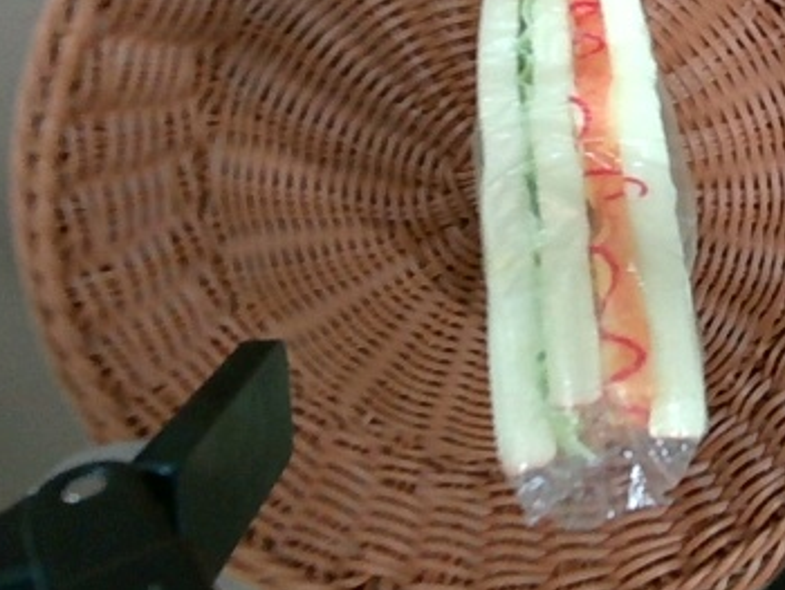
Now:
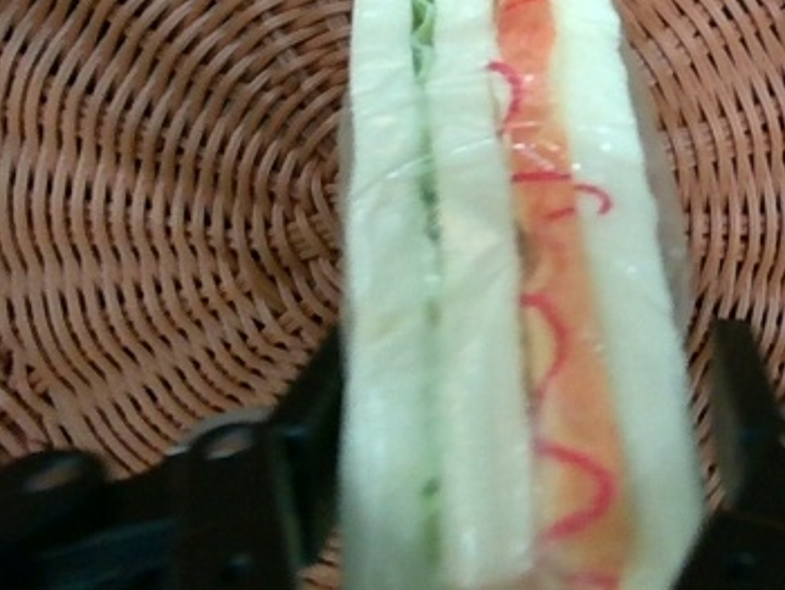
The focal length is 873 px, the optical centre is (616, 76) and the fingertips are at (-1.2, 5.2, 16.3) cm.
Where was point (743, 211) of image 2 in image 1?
[755, 186]
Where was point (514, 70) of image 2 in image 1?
[586, 103]
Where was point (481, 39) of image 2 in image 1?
[563, 80]
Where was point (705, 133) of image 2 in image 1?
[725, 130]
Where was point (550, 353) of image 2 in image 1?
[608, 280]
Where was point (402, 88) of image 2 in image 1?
[513, 114]
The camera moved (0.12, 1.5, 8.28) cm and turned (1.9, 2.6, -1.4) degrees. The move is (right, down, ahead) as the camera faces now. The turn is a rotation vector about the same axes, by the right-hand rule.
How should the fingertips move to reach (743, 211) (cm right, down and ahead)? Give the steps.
Same point in image 1: (755, 186)
Lens distortion: small
Corrected for the turn = (755, 186) rotated by (-1.9, -2.6, 1.4) degrees = (712, 218)
Shift in x = 712 - 743 = -31 px
Pixels from centre = 712 - 616 = 96 px
Depth = (focal length * move right - pixels from centre * move ahead) / shift = (873 * 0.12 - 96 * 8.28) / (-31) = (104.76 - 794.88) / (-31) = -690.12 / (-31) = 22.3 cm
Right of the camera = (x - centre x) * depth / focal length = (743 - 616) * 22.3 / 873 = 3.2 cm
Down from the camera = (y - centre y) * depth / focal length = (211 - 76) * 22.3 / 873 = 3.4 cm
Offset = (right, down, depth) - fingertips = (3.2, 3.4, 22.3) - (-1.2, 5.2, 16.3) = (4.4, -1.8, 6.0) cm
If I closed now, would that point be between the fingertips? no
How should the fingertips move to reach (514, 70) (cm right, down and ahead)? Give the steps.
Same point in image 1: (586, 103)
Lens distortion: small
Corrected for the turn = (586, 103) rotated by (-1.9, -2.6, 1.4) degrees = (545, 131)
Shift in y = 131 - 70 = 61 px
Pixels from centre = 131 - 76 = 55 px
Depth = (focal length * move down - pixels from centre * move ahead) / shift = (873 * 1.5 - 55 * 8.28) / 61 = (1309.5 - 455.4) / 61 = 854.1 / 61 = 14.0 cm
Right of the camera = (x - centre x) * depth / focal length = (514 - 616) * 14.0 / 873 = -1.6 cm
Down from the camera = (y - centre y) * depth / focal length = (70 - 76) * 14.0 / 873 = -0.1 cm
Offset = (right, down, depth) - fingertips = (-1.6, -0.1, 14.0) - (-1.2, 5.2, 16.3) = (-0.4, -5.3, -2.3) cm
If I closed now, would that point be between the fingertips? no
